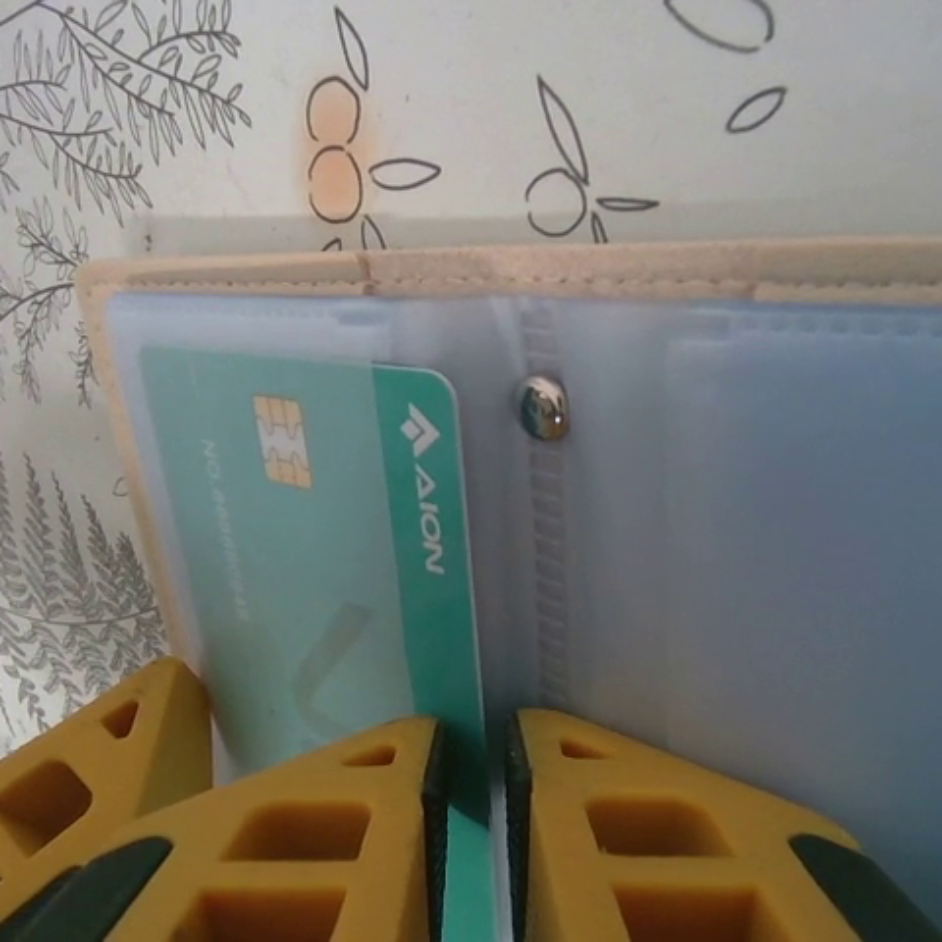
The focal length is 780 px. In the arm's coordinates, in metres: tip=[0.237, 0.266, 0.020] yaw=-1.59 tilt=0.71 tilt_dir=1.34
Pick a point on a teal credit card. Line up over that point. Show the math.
Teal credit card: pixel (314, 591)
Spot straight below the gripper: (478, 751)
Gap right in the image ~ -0.023 m
Gap up in the image ~ 0.016 m
Image right, in the arm's axes = (cos(yaw), sin(yaw)) = (cos(-1.59), sin(-1.59)) = (-0.019, -1.000)
Image up, in the arm's axes = (-sin(yaw), cos(yaw)) = (1.000, -0.019)
Move = gap right * image right + gap up * image up = -0.023 * (-0.019, -1.000) + 0.016 * (1.000, -0.019) = (0.016, 0.023) m
Goal = tip + move = (0.237, 0.266) + (0.016, 0.023) = (0.253, 0.289) m
Length of the move = sqrt(0.016**2 + 0.023**2) = 0.028 m
Lined up to begin with (within 0.02 m)? 0.028 >= 0.02, so no
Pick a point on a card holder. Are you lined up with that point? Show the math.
Card holder: pixel (825, 591)
Spot straight below the gripper: (478, 751)
Gap right in the image ~ 0.034 m
Gap up in the image ~ 0.030 m
Image right, in the arm's axes = (cos(yaw), sin(yaw)) = (cos(-1.59), sin(-1.59)) = (-0.019, -1.000)
Image up, in the arm's axes = (-sin(yaw), cos(yaw)) = (1.000, -0.019)
Move = gap right * image right + gap up * image up = 0.034 * (-0.019, -1.000) + 0.030 * (1.000, -0.019) = (0.029, -0.035) m
Goal = tip + move = (0.237, 0.266) + (0.029, -0.035) = (0.266, 0.231) m
Length of the move = sqrt(0.029**2 + (-0.035)**2) = 0.045 m
Lined up (within 0.02 m)? 0.045 >= 0.02, so no
